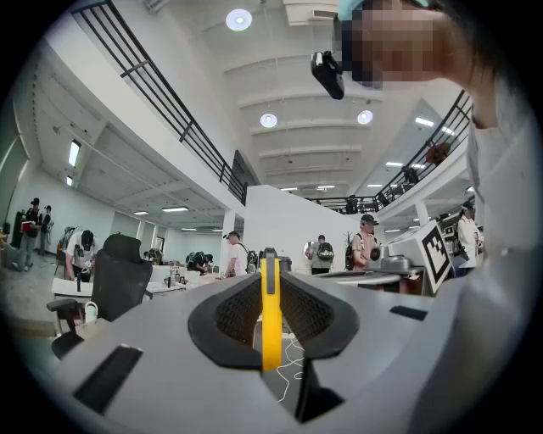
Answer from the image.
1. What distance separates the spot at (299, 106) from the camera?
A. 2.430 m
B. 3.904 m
B
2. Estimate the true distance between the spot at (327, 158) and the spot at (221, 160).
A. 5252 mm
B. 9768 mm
A
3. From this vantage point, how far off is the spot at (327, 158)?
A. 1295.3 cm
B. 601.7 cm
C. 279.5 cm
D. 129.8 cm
B
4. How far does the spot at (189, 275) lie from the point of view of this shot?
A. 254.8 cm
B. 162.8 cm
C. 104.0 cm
A
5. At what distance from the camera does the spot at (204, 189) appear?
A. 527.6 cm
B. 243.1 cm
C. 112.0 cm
B
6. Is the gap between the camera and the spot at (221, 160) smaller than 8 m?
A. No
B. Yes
B
